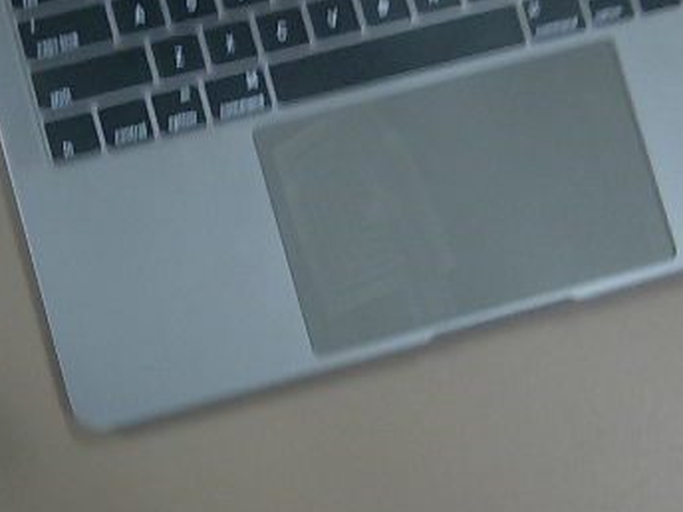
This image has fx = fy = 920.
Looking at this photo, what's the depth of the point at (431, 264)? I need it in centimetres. 33.6
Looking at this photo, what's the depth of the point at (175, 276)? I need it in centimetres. 32.0
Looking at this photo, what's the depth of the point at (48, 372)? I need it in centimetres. 31.3
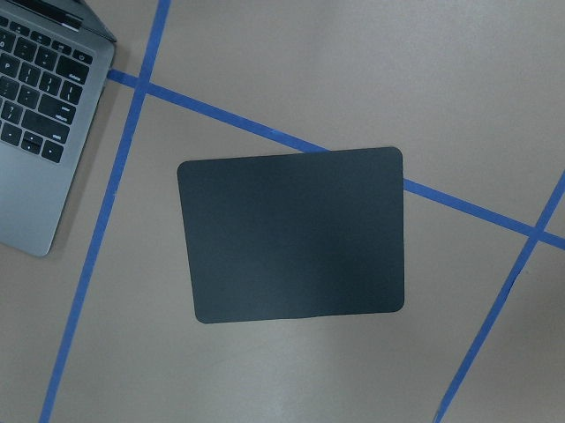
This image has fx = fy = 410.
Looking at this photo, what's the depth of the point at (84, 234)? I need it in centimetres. 39.3
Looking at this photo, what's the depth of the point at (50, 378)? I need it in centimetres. 42.8
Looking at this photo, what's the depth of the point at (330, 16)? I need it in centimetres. 35.0
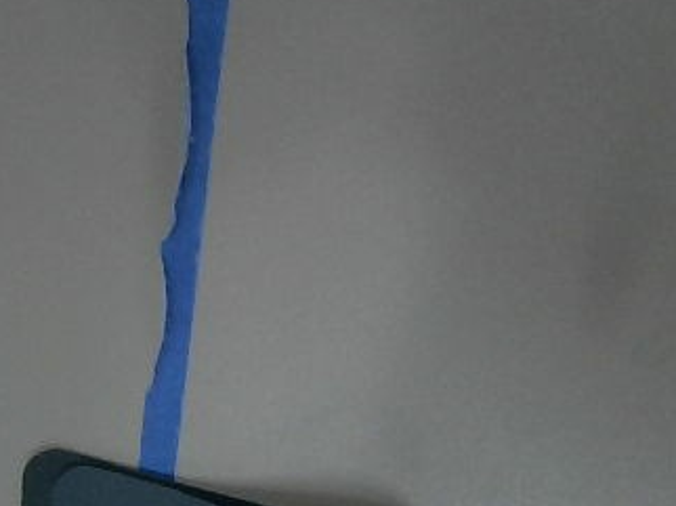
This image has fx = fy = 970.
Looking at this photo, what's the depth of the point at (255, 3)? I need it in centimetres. 21.4
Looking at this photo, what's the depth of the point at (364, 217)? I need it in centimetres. 21.7
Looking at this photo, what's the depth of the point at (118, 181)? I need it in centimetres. 22.7
